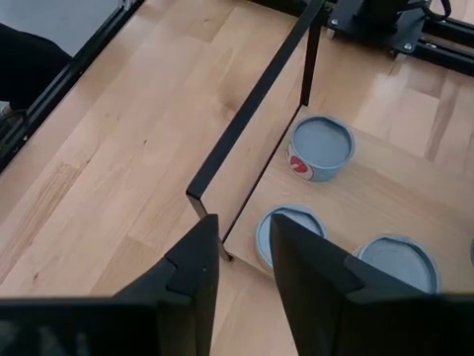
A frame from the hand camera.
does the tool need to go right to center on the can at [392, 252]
yes

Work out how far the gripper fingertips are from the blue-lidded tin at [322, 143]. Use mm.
about 247 mm

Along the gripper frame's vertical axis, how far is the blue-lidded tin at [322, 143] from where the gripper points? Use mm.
27 mm down

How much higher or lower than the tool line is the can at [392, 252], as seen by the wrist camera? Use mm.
91 mm down

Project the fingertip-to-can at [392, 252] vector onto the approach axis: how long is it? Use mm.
about 123 mm

